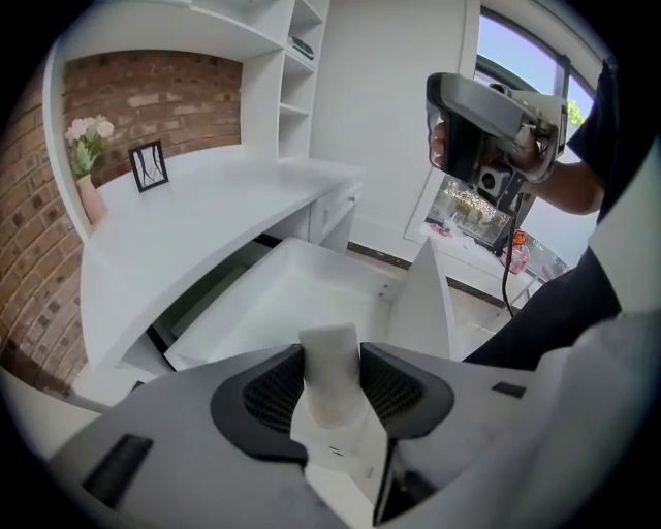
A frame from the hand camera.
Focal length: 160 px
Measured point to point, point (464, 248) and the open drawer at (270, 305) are 1405 mm apart.
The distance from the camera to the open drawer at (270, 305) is 285 mm.
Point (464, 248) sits 1034 mm from the camera.
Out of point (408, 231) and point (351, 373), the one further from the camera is point (408, 231).
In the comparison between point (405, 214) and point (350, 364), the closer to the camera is point (350, 364).
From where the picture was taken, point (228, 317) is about 219 mm away.
